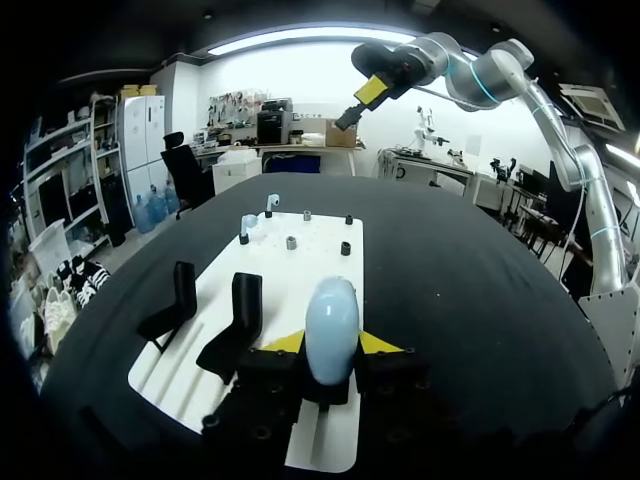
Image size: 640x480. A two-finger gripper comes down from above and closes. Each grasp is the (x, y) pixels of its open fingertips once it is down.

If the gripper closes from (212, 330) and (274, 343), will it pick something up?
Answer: Yes

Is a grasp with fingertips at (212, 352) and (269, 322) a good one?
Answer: No

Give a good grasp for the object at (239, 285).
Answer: [[214, 331], [271, 347]]

